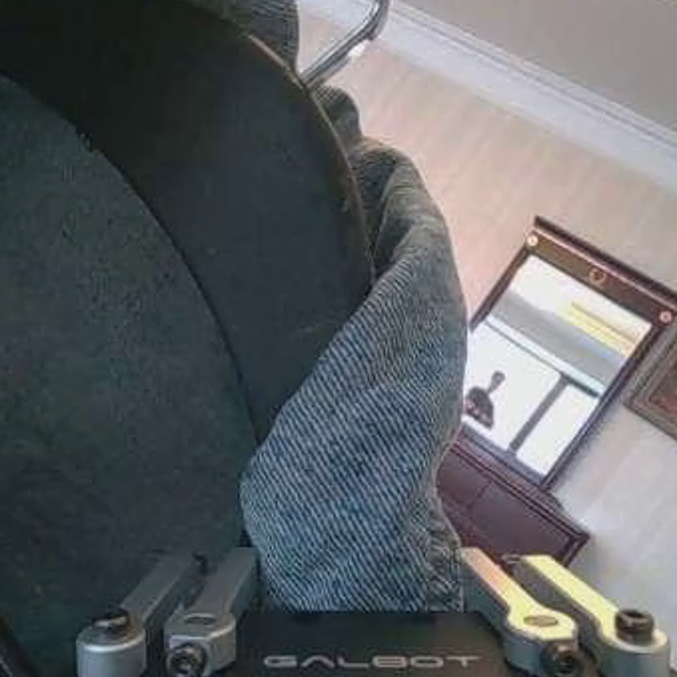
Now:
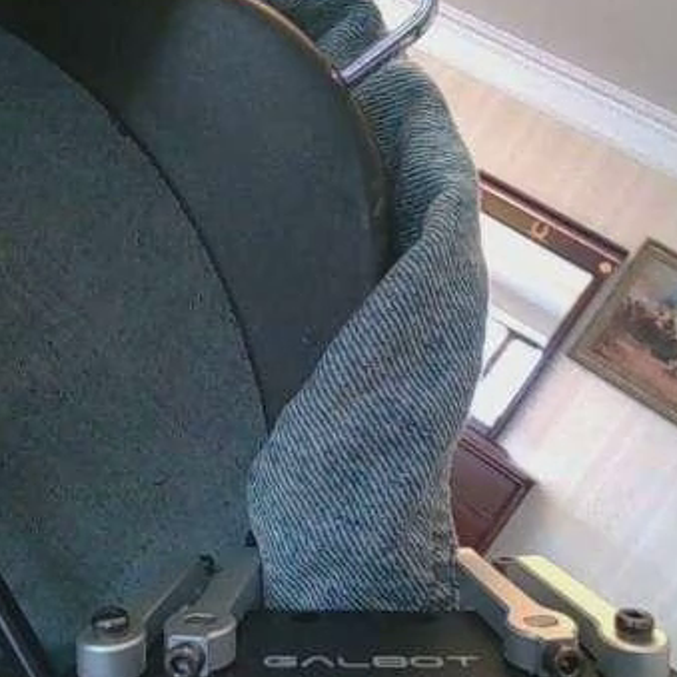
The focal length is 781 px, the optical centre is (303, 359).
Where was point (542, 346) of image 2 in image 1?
[598, 394]
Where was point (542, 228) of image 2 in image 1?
[599, 275]
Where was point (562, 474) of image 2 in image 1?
[619, 528]
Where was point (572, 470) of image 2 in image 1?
[630, 525]
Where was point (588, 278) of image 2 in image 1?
[647, 327]
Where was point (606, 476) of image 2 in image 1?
[664, 532]
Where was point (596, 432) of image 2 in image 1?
[654, 485]
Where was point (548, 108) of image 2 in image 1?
[607, 155]
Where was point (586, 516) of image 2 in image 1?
[643, 572]
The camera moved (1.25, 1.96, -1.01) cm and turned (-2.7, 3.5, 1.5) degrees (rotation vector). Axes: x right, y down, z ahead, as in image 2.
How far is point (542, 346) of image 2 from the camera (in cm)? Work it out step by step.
Match in image 1: (598, 394)
Lens distortion: small
With the camera's turn undone = (598, 394) rotated by (2.7, -3.5, -1.5) degrees = (545, 350)
Parallax in y = 350 - 346 = 4 px, too small to triangulate
Depth ~ 337.9 cm
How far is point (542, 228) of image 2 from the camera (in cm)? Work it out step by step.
Match in image 1: (599, 275)
Lens distortion: small
With the camera's turn undone = (599, 275) rotated by (2.7, -3.5, -1.5) degrees = (545, 233)
Parallax in y = 233 - 228 = 5 px, too small to triangulate
Depth ~ 343.4 cm
